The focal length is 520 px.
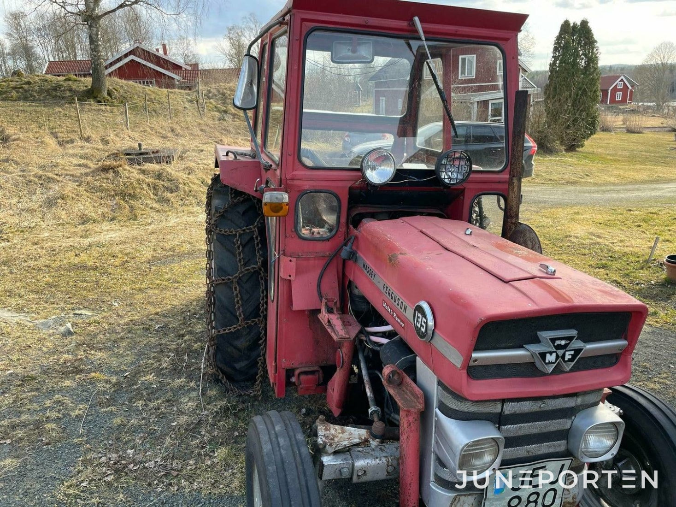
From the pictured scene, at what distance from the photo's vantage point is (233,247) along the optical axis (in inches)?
128

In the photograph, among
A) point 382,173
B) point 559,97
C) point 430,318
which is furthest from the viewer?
point 559,97

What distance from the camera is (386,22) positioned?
8.42ft

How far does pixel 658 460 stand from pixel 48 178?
10283mm

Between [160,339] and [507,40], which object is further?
[160,339]

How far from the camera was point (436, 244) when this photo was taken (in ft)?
7.29

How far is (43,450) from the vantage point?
3.05m

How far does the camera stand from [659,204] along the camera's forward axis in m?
11.5

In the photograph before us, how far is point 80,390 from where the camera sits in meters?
3.66

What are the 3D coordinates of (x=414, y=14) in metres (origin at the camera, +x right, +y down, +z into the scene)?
(0.38, -1.18, 2.57)

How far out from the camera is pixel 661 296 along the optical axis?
5.77 metres

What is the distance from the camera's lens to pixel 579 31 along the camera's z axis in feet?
72.6

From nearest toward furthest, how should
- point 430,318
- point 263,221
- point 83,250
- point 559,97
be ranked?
point 430,318 → point 263,221 → point 83,250 → point 559,97

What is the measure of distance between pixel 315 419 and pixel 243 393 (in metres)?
0.49

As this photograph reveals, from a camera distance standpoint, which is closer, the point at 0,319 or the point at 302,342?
the point at 302,342

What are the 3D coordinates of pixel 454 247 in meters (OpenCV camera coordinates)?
(0.48, -0.03, 2.17)

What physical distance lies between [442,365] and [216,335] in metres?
1.87

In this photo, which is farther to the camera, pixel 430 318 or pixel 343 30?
pixel 343 30

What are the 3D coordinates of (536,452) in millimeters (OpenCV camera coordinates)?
(688, 689, 1812)

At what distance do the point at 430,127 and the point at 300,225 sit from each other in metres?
0.90

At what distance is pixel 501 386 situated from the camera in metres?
1.70

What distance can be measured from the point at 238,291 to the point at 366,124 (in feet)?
4.19

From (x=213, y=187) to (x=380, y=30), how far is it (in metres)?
1.78
